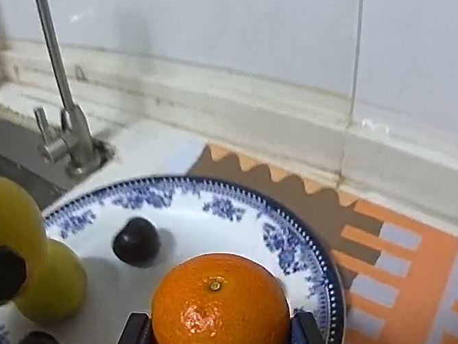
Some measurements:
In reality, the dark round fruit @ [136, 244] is 0.028 m wide.
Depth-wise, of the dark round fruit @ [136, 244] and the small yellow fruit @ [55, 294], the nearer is the small yellow fruit.
